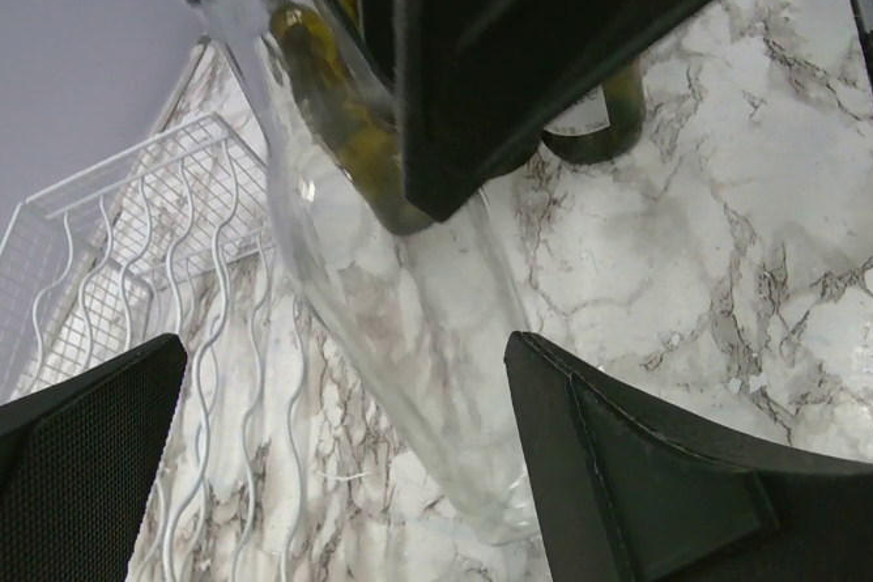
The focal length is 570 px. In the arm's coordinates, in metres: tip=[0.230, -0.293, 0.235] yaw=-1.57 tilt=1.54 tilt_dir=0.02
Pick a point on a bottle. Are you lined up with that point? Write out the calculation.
Bottle: pixel (595, 131)
Spot straight below the gripper: (541, 530)
Gap right in the picture ≈ 0.092 m
Gap up in the picture ≈ 0.233 m
Picture right, in the arm's axes = (cos(yaw), sin(yaw)) = (cos(-1.57), sin(-1.57)) = (0.001, -1.000)
Picture up, in the arm's axes = (-sin(yaw), cos(yaw)) = (1.000, 0.001)
Move = gap right × picture right + gap up × picture up = 0.092 × (0.001, -1.000) + 0.233 × (1.000, 0.001) = (0.233, -0.092) m
Goal = tip + move = (0.230, -0.293) + (0.233, -0.092) = (0.463, -0.385) m
Distance to move = √(0.233² + (-0.092)²) = 0.251 m
Lined up (within 0.02 m)? 0.251 ≥ 0.02, so no
